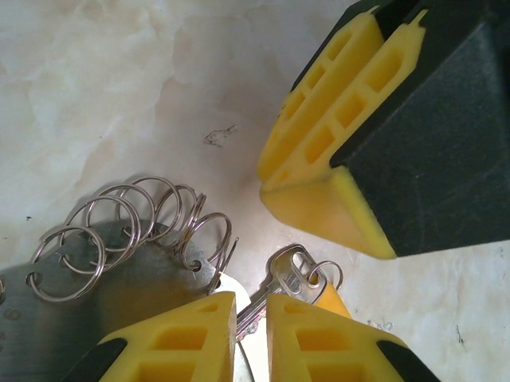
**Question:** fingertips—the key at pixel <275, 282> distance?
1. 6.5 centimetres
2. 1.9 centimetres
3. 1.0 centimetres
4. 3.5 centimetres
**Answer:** 4

